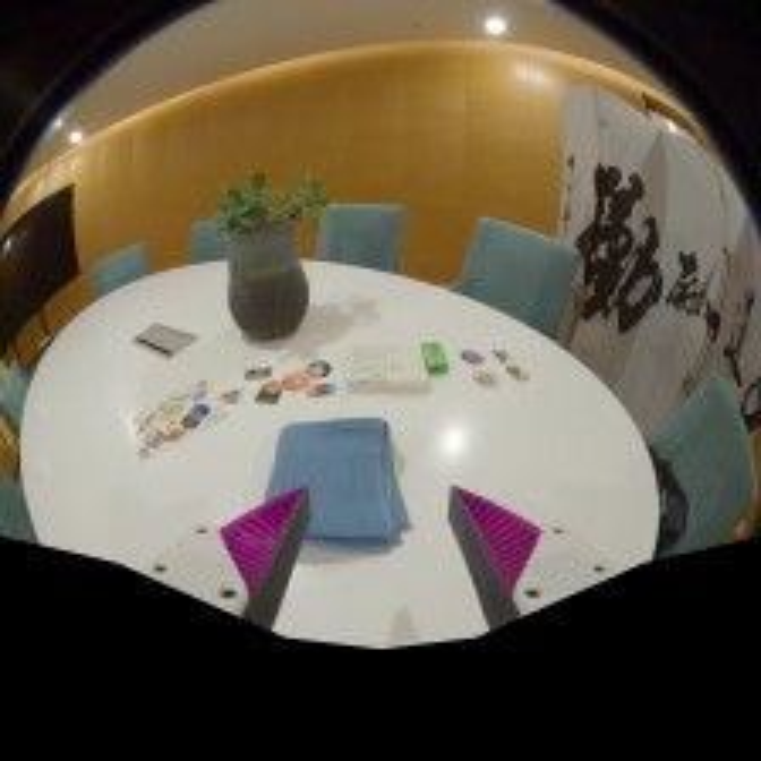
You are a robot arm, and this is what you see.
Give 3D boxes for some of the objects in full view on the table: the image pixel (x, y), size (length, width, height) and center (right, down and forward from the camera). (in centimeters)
blue folded towel: [344, 467]; [17.1, 16.1, 6.0]; [-5.4, 13.4, 36.6] cm

